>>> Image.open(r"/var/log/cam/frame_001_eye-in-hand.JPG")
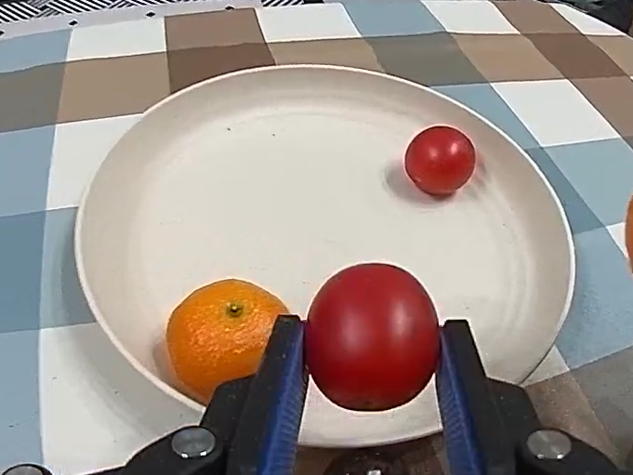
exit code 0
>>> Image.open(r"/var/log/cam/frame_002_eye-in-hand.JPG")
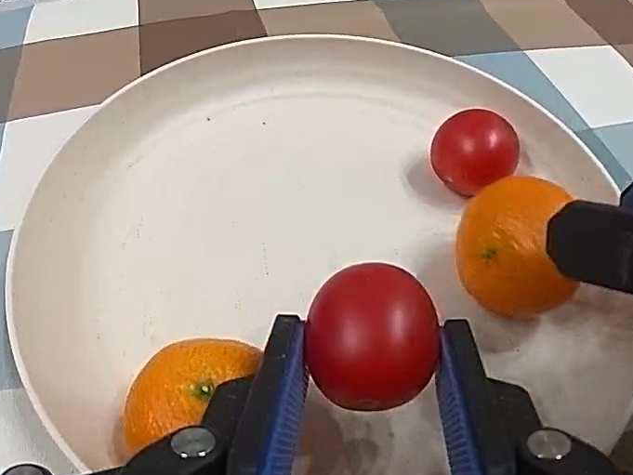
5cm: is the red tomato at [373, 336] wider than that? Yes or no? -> No
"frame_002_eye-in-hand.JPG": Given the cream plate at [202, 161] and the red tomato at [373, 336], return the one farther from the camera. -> The cream plate
